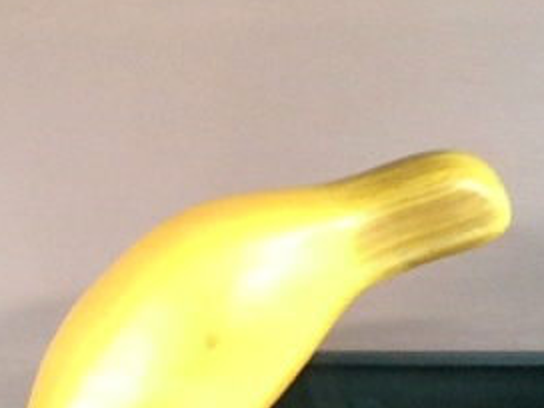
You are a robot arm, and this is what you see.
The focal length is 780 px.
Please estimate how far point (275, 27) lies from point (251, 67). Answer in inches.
0.8
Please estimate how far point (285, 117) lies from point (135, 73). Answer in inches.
2.8
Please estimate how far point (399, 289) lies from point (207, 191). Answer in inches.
3.7
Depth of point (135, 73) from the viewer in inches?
13.8
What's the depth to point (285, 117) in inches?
13.9
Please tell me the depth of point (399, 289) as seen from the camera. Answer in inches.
13.7
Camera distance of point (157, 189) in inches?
13.7
